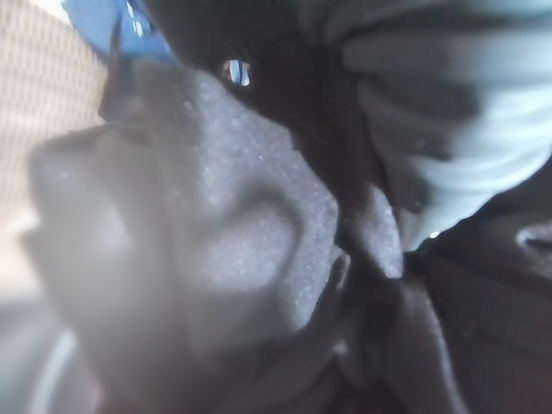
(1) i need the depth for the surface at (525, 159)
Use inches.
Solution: 2.4in.
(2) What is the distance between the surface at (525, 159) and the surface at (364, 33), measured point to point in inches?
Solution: 1.8in.
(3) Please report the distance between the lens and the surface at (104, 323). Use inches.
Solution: 2.4in.
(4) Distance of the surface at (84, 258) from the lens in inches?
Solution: 2.2in.
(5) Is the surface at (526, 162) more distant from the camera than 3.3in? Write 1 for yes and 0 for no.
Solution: 0
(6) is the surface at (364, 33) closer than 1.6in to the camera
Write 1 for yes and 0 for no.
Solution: 0
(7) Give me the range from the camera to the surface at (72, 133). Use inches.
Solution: 2.6in.
